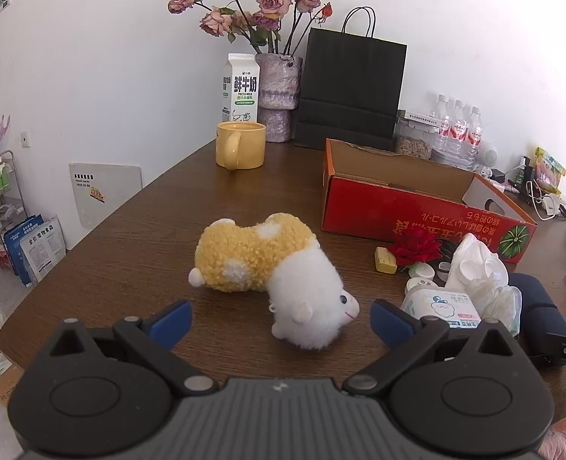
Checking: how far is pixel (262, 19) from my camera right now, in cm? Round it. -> 49 centimeters
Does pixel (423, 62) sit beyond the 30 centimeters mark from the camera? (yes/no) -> Yes
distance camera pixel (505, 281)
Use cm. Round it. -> 24 centimeters
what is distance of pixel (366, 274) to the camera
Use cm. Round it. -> 28 centimeters
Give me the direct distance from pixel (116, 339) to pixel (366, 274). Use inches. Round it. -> 10 inches
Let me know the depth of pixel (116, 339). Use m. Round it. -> 0.08 meters
